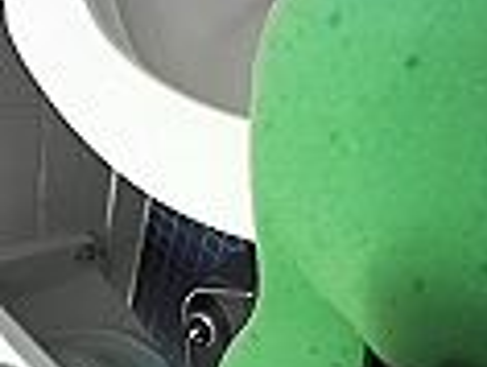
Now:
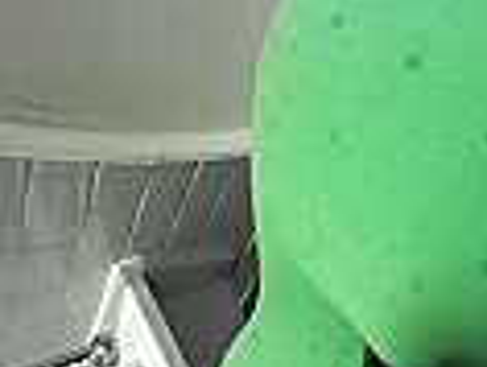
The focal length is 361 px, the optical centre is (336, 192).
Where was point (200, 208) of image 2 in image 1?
[17, 193]
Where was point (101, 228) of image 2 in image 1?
out of view
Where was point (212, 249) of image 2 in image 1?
[60, 236]
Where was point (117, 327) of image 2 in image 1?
out of view
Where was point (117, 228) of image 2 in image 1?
out of view
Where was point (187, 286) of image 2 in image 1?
[43, 280]
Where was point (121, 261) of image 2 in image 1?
out of view
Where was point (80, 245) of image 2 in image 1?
out of view
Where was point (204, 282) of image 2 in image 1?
[63, 273]
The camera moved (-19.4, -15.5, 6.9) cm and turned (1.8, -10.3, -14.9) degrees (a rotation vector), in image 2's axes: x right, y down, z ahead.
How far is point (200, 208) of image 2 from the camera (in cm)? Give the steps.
In image 1: (17, 193)
Lens distortion: small
With the camera's turn undone = (17, 193) rotated by (-1.8, 10.3, 14.9) degrees = (125, 139)
Shift in x = 125 - 200 = -75 px
Pixels from centre = 125 - 336 = -211 px
Depth = (focal length * move right - pixels from centre * move ahead) / shift = (361 * (-19.4) - (-211) * 6.9) / (-75) = (-7003.4 - (-1455.9)) / (-75) = -5547.5 / (-75) = 74.0 cm
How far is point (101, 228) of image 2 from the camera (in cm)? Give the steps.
In image 1: out of view, so can't triangulate
Estimated depth ≈ 63.1 cm
